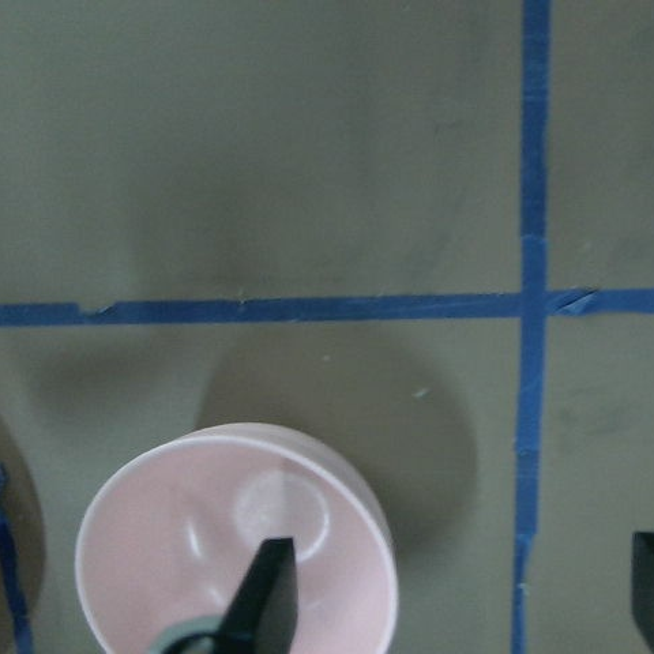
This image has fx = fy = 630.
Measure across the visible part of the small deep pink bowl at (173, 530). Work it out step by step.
True size ~ 11.5 cm
Edge pixels: (78, 538), (390, 538)
Size in the image = 390 - 78 = 312 px
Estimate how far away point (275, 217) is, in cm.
24.8
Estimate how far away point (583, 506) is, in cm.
26.7
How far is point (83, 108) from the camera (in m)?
0.244
